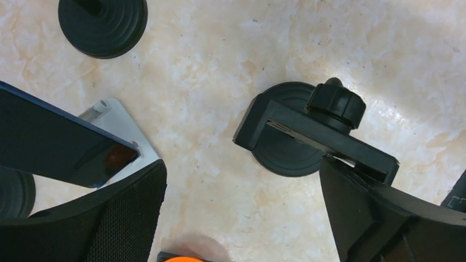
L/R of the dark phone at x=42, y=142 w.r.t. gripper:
left
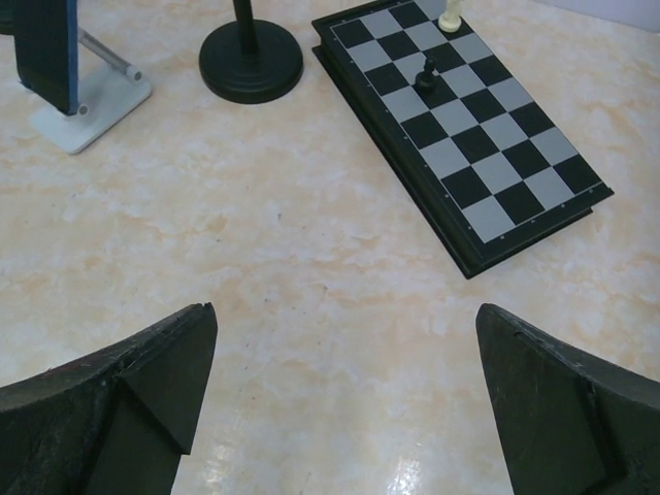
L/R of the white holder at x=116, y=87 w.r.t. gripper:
left
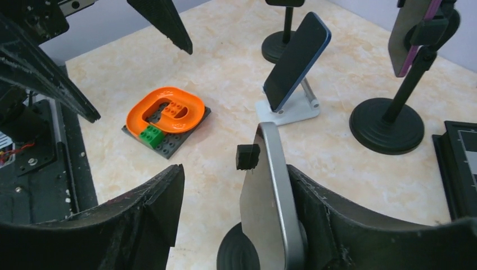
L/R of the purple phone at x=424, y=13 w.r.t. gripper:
right
